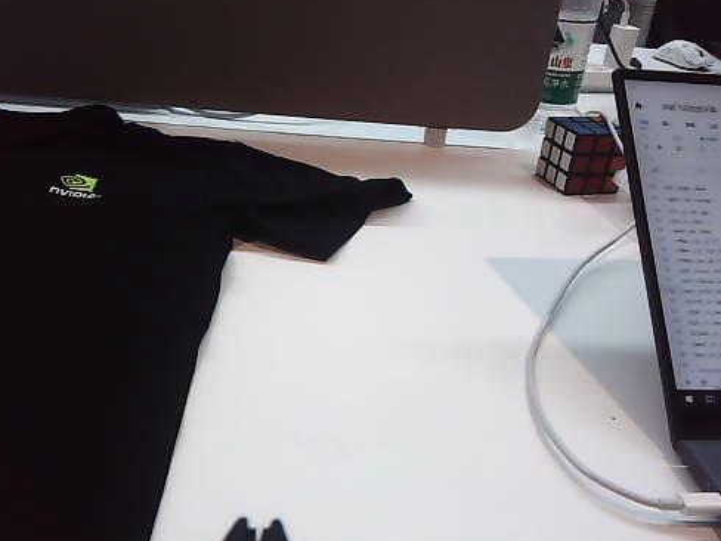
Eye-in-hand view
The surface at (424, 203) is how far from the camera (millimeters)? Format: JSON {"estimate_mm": 609}
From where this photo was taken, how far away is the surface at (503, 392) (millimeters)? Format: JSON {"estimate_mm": 377}
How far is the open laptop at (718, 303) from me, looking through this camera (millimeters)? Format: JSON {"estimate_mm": 366}
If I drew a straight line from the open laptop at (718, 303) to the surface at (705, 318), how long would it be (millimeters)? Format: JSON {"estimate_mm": 12}
